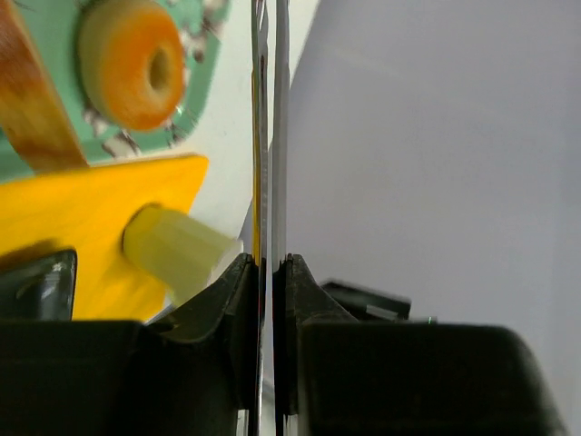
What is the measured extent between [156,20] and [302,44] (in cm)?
40.1

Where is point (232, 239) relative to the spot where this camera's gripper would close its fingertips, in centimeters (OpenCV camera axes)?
(-4.7, 0.2, 22.1)

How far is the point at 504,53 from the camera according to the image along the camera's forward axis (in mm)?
556

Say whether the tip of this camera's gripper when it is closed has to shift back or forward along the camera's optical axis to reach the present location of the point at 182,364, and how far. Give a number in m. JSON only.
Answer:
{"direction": "back", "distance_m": 0.102}

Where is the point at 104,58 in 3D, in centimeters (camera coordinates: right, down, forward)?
(-11.3, -10.3, 22.3)

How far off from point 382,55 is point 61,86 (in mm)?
538

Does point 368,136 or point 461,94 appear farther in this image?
point 368,136

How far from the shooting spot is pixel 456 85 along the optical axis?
1.945 ft

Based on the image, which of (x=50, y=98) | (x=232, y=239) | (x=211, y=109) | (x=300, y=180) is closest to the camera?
(x=50, y=98)

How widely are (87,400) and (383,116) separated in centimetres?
68.1

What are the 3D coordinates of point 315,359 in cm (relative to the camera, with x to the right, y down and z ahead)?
(0.3, 1.3, 3.5)

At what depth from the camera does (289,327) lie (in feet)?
0.247

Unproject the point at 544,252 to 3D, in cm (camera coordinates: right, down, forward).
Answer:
(45.5, 5.5, 61.5)

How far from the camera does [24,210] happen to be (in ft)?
0.810

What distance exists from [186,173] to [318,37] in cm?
38.5

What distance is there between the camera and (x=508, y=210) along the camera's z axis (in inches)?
24.36

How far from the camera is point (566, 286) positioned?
0.618 m

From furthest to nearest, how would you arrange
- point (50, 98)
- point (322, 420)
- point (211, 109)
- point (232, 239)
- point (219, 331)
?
point (211, 109) → point (232, 239) → point (50, 98) → point (219, 331) → point (322, 420)

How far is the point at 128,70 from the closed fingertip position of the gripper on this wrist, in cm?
17.1

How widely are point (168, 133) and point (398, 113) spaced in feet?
1.433

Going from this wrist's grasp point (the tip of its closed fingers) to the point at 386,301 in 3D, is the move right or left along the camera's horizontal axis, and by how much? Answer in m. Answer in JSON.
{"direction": "right", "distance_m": 0.125}

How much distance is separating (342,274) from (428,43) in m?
0.466

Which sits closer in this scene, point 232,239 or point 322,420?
point 322,420

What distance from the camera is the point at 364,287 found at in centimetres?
76.0

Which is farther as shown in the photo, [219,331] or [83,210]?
[83,210]

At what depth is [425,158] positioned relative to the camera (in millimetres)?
645

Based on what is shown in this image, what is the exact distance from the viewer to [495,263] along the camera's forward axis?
650mm
